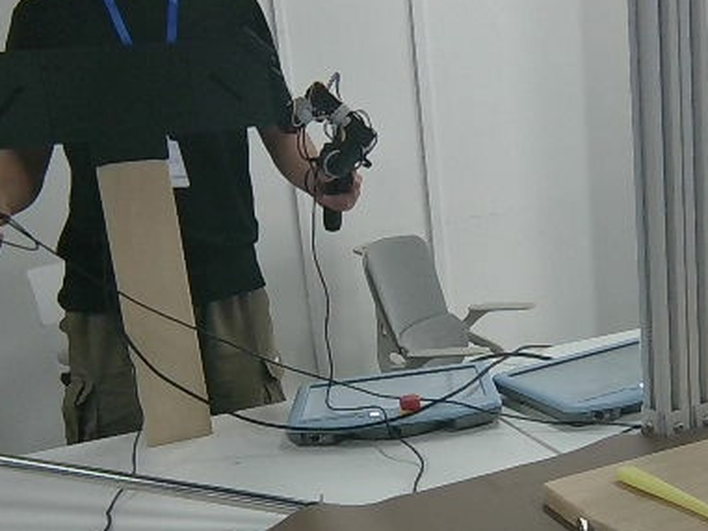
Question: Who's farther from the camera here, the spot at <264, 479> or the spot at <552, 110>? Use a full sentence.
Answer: Seen from the camera, of the spot at <264, 479> and the spot at <552, 110> the further one is the spot at <552, 110>.

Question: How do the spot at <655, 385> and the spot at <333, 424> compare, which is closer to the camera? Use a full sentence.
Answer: For the spot at <655, 385> versus the spot at <333, 424>, closer to the camera is the spot at <655, 385>.

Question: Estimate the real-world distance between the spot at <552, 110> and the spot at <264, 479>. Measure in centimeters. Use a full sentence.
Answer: Measured in 3D, the distance from the spot at <552, 110> to the spot at <264, 479> is 211.2 centimeters.

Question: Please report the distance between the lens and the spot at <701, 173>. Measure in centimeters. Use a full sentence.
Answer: The estimated depth of the spot at <701, 173> from the camera is 72.2 centimeters.

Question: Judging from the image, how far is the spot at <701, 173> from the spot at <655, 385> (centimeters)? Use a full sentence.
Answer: As the crow flies, the spot at <701, 173> to the spot at <655, 385> is 18.8 centimeters.

